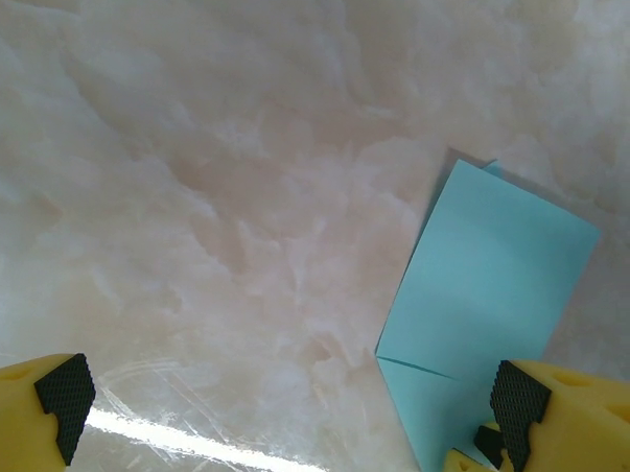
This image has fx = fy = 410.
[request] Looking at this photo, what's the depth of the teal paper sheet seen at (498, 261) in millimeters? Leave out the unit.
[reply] 208
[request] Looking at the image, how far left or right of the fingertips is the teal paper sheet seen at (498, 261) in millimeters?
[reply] 105 right
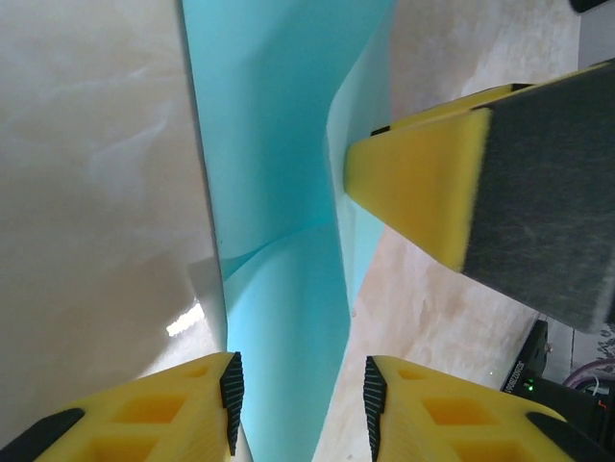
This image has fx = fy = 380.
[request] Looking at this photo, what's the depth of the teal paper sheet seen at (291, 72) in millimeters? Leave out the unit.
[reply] 120
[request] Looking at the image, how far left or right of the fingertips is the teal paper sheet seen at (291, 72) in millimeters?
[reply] 4 left
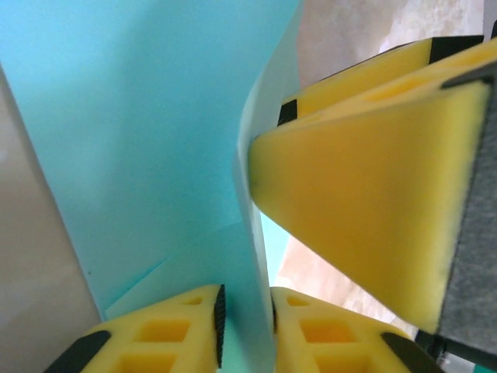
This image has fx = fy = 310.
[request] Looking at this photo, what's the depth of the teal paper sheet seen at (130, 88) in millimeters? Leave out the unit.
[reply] 74
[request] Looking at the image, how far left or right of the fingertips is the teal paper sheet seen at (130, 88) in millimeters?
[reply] 28 left
